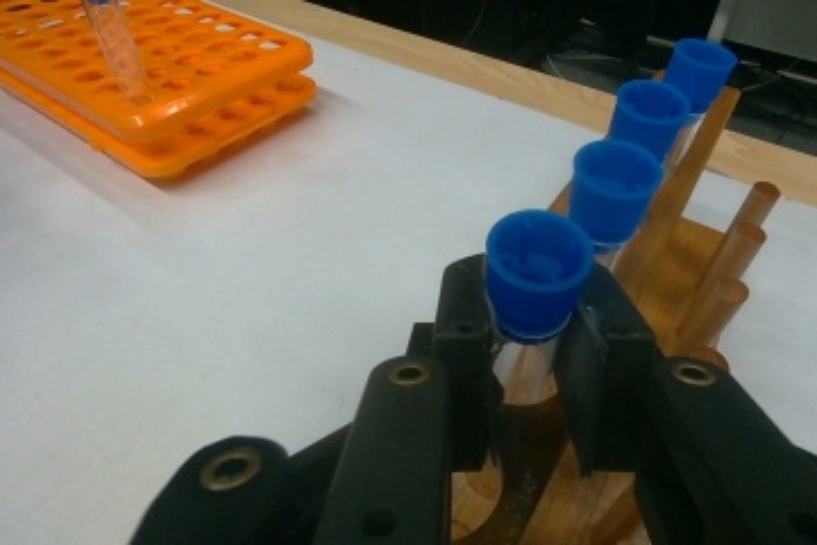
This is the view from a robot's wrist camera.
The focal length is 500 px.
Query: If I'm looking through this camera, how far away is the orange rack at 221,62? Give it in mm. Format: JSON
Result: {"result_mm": 289}
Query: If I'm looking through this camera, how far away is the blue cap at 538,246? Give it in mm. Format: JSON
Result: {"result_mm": 84}
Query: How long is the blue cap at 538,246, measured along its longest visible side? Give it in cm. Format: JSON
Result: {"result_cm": 2.3}
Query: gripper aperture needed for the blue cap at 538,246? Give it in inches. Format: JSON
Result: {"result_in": 0.6}
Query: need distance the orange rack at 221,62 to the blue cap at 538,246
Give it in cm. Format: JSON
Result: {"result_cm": 28.6}
